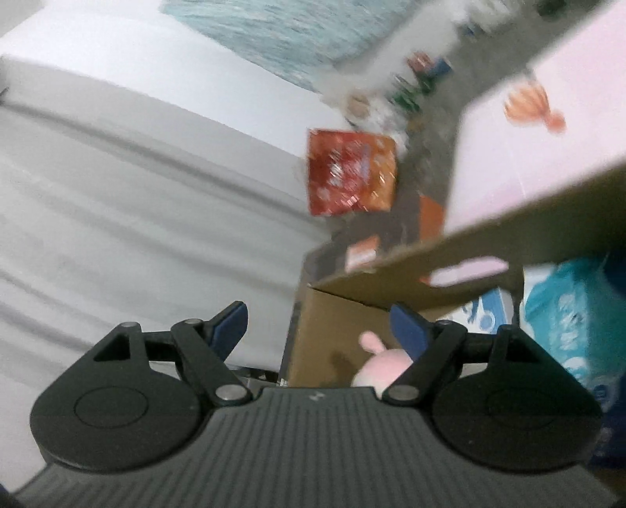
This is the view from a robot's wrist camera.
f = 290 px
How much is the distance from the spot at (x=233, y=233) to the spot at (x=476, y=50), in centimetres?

147.0 centimetres

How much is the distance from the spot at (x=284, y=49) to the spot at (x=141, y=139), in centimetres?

91.5 centimetres

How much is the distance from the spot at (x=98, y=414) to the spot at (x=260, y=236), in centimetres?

138.6 centimetres

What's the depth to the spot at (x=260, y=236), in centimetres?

140.6 centimetres

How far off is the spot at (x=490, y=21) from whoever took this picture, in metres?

0.865 metres

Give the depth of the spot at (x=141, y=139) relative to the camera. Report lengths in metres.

1.241 metres

